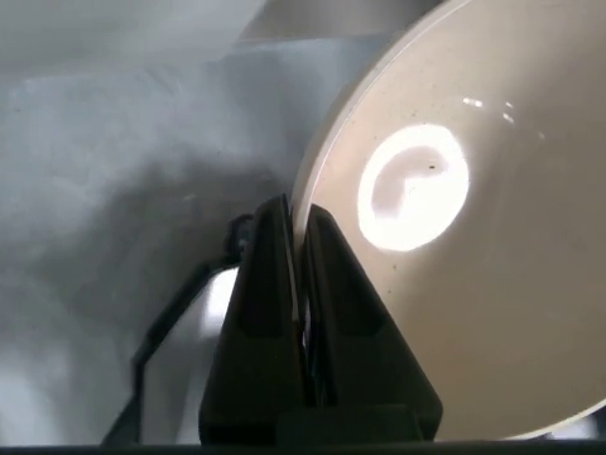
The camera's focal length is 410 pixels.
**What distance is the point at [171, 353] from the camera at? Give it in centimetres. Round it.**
49 cm

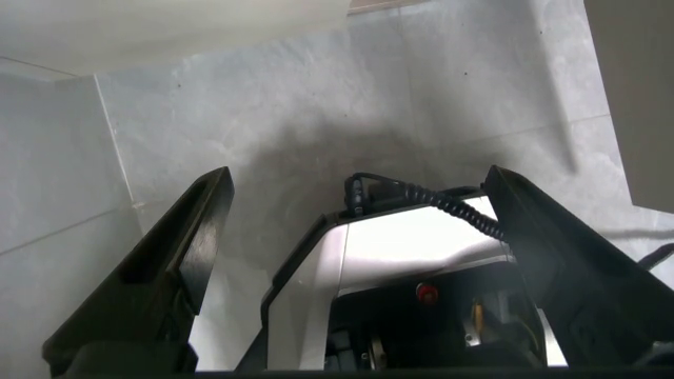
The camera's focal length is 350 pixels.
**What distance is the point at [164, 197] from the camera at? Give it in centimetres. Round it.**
67 cm

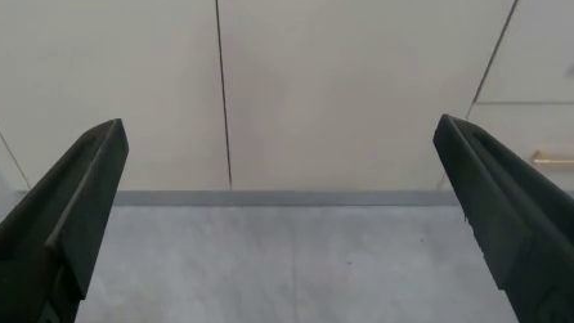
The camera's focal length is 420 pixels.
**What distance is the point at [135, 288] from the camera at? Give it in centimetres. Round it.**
80 cm

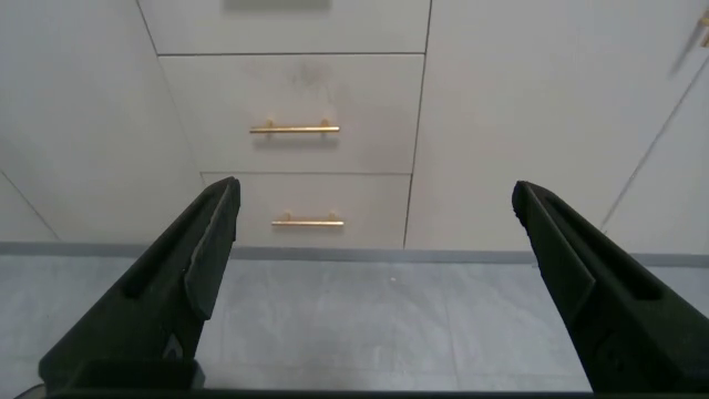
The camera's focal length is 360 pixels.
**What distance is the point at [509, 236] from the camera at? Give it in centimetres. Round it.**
83 cm

